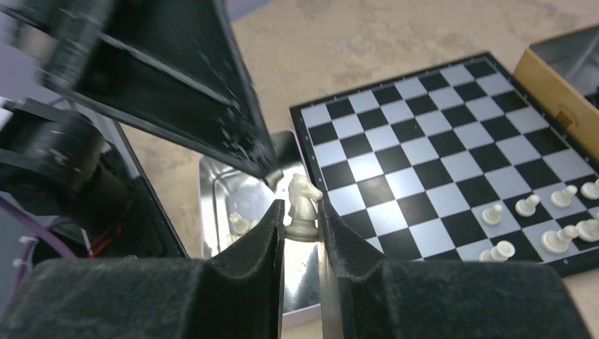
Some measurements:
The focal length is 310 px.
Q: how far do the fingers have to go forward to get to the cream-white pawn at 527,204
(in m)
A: About 0.07 m.
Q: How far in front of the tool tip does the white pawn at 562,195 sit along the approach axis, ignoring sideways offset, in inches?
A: 3 in.
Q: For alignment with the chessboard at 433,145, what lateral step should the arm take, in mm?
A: About 144 mm right, I think.
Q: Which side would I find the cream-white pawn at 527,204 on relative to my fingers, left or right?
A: That's right.
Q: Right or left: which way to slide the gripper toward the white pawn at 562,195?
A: Right.
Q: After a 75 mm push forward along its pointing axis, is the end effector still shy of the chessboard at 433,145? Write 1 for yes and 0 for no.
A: 1
